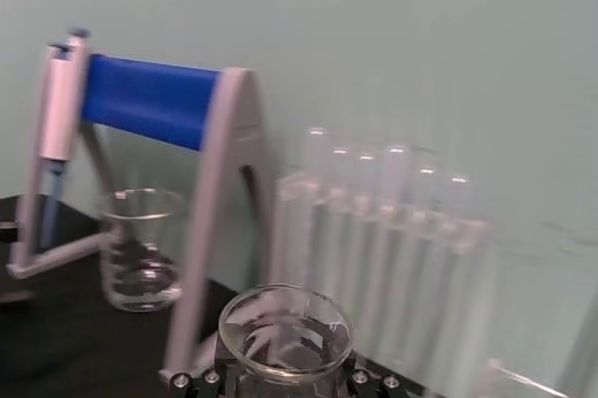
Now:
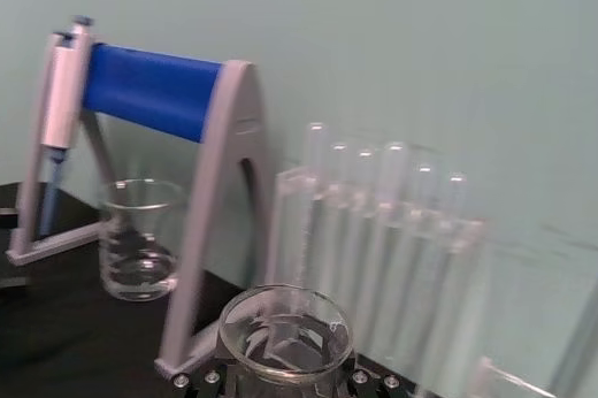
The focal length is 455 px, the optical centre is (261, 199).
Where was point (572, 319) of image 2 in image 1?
[579, 317]
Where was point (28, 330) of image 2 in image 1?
[31, 344]
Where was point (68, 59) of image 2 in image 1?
[65, 70]
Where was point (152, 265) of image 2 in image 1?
[154, 274]
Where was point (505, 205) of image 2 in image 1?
[508, 204]
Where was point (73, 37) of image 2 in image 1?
[69, 49]
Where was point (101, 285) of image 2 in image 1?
[104, 297]
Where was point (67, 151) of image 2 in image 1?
[66, 163]
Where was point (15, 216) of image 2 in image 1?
[15, 230]
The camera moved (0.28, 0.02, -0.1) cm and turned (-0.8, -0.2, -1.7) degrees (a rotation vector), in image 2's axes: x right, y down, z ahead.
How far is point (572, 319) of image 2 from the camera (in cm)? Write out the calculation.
In image 1: (579, 317)
Lens distortion: small
With the camera's turn undone = (579, 317) rotated by (0.8, 0.2, 1.7) degrees = (577, 320)
Shift in x = 577 - 572 = 5 px, too small to triangulate
Depth: about 32.8 cm
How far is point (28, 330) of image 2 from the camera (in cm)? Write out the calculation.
In image 1: (31, 344)
Lens distortion: small
With the camera's turn undone = (31, 344) rotated by (0.8, 0.2, 1.7) degrees = (30, 330)
Shift in x = 30 - 28 = 2 px, too small to triangulate
Depth: about 44.3 cm
